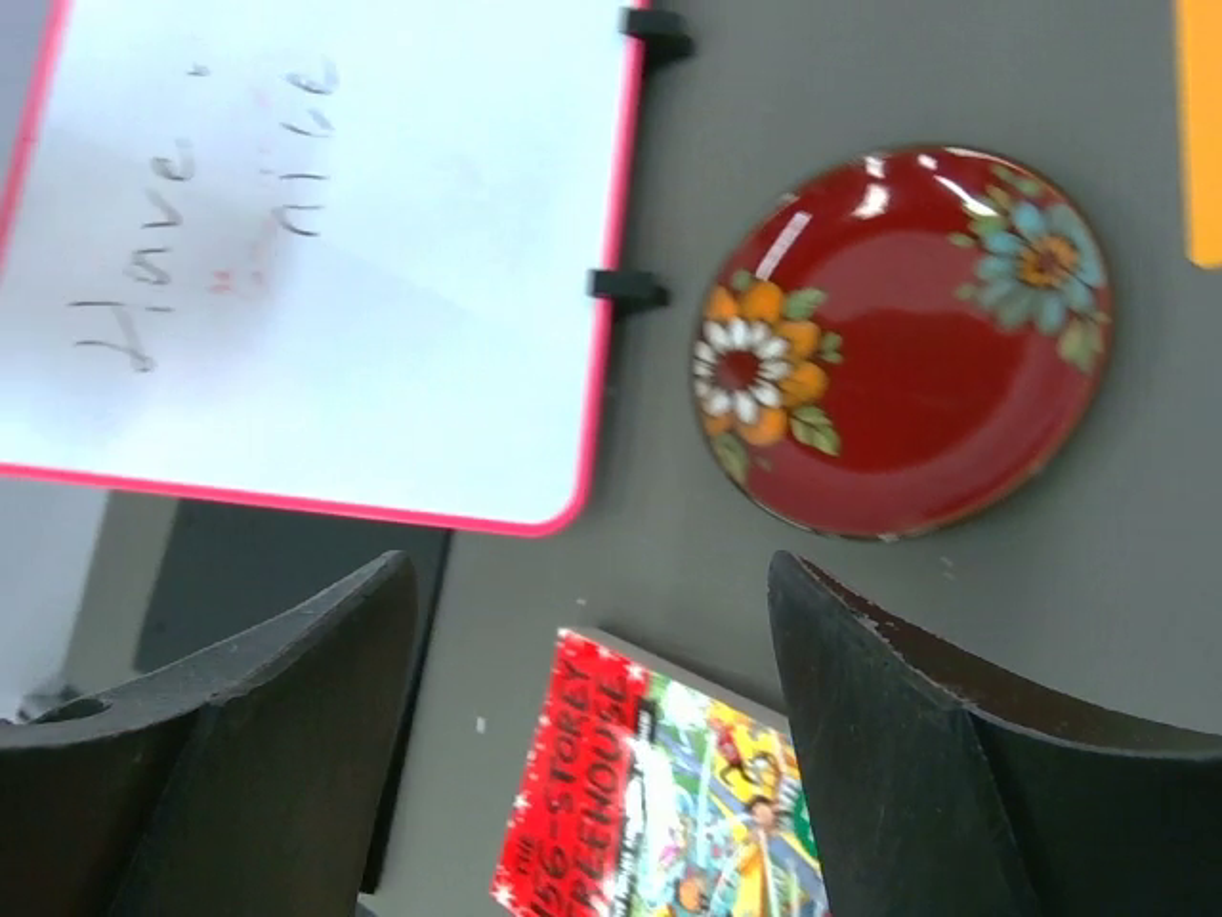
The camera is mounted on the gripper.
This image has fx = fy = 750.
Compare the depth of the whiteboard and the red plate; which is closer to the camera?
the red plate
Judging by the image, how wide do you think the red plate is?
about 15.6 cm
